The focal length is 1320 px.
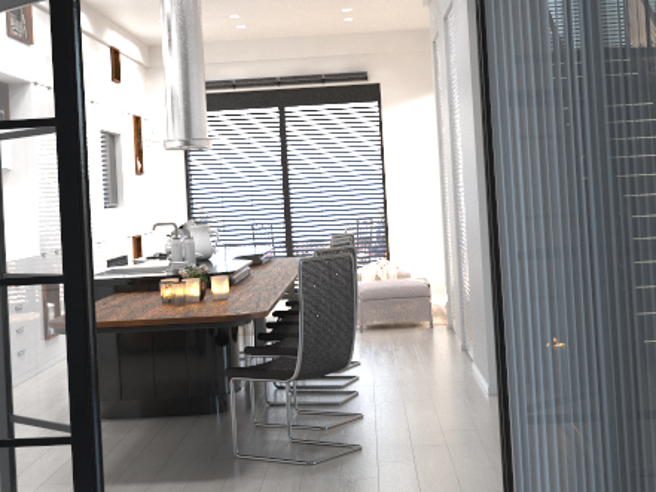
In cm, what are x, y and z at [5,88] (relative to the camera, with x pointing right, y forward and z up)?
(-106, 427, 52)

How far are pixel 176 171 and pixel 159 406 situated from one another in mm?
8860

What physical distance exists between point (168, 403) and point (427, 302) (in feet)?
15.7

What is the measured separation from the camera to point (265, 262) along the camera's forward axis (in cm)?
1075

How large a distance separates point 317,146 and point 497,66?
13.2 m

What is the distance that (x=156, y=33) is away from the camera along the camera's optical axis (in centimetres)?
1556

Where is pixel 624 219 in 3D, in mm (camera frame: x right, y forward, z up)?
(885, 3980, 82)

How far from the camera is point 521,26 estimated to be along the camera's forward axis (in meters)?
3.95

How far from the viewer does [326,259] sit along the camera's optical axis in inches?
264

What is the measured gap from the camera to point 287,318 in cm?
949

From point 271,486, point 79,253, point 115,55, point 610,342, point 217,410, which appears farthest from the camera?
point 115,55

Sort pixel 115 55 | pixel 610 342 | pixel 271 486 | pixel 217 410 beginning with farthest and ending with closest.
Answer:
pixel 115 55 > pixel 217 410 > pixel 271 486 > pixel 610 342

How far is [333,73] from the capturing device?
1658 cm

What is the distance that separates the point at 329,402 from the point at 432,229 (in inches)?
333

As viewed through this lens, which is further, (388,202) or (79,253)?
(388,202)

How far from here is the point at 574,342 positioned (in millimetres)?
3974

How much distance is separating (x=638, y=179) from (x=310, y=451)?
3.37m

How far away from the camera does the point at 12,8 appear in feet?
14.0

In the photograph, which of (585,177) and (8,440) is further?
(8,440)

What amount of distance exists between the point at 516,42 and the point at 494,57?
0.09 meters

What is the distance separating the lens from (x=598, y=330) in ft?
13.0

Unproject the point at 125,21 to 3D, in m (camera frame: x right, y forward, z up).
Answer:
(-2.24, 14.38, 2.48)

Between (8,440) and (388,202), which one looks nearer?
(8,440)
